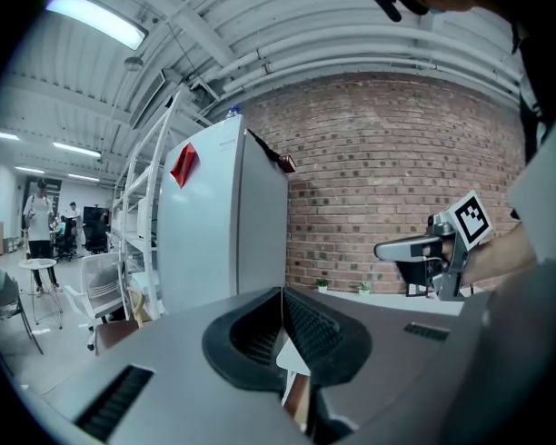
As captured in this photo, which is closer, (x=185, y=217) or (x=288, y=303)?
(x=288, y=303)

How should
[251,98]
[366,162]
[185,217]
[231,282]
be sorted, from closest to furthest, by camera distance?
[231,282] → [185,217] → [366,162] → [251,98]

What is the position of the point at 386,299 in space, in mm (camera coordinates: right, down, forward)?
(621, 442, 603)

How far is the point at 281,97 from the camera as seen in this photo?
103.2cm

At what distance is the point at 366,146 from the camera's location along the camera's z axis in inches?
29.51

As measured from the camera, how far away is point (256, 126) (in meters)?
1.111

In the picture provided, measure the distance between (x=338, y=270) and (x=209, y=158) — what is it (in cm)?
89.0

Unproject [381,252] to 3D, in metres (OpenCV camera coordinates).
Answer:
(0.155, 0.046, 0.175)

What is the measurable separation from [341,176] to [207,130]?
77.9cm

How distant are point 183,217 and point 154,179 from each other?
0.347m

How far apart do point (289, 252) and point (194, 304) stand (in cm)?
64.8

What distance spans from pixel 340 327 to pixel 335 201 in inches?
34.08

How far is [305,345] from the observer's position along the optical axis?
0.072 meters

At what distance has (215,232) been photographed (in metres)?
0.389

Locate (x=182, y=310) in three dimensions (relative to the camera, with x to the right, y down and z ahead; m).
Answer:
(-0.414, 0.378, 0.464)

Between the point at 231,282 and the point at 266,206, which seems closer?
the point at 231,282

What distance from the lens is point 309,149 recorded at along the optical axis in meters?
0.908

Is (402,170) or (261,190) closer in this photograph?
(261,190)

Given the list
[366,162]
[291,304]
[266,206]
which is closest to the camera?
[291,304]

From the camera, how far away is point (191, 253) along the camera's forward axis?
43.2 cm

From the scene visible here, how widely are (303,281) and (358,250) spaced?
412 mm

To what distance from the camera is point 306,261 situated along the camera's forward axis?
2.896 feet

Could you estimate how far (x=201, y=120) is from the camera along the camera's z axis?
79.4cm
